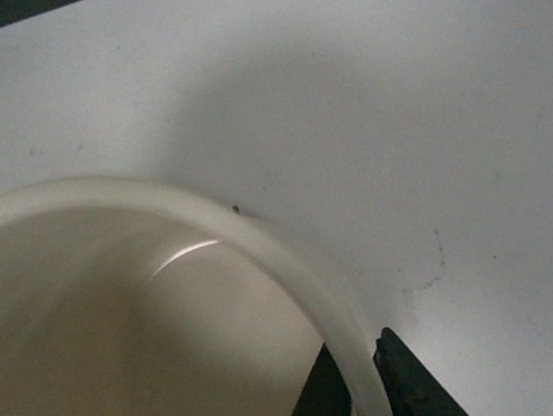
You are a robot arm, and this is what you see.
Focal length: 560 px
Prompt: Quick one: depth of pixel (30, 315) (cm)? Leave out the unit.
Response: 11.9

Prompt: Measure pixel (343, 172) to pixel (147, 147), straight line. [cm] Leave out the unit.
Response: 6.6

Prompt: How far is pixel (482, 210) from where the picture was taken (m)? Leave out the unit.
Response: 0.159

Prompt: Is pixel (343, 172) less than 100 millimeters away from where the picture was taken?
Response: no

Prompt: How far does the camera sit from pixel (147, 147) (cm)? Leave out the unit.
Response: 18.6

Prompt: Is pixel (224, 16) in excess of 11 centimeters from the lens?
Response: yes

